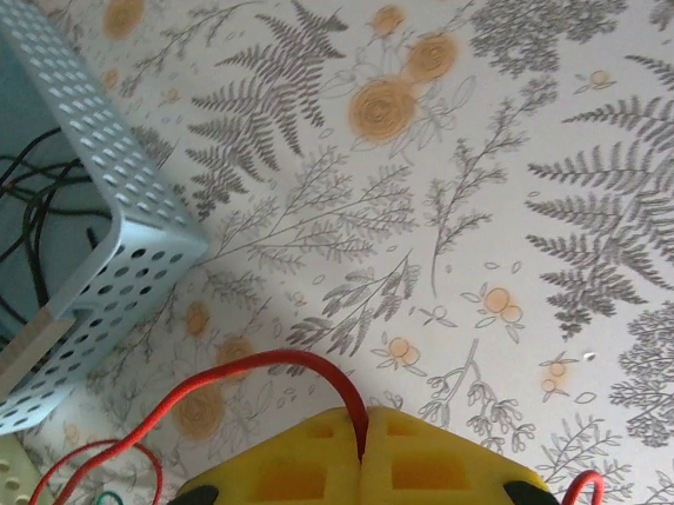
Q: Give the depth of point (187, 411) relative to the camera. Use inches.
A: 11.5
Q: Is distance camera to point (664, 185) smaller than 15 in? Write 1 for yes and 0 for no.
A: 1
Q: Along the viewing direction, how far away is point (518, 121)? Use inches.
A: 9.5
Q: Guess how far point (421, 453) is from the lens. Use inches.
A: 2.8
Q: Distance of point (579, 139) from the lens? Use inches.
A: 9.0
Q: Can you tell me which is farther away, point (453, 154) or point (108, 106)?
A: point (108, 106)
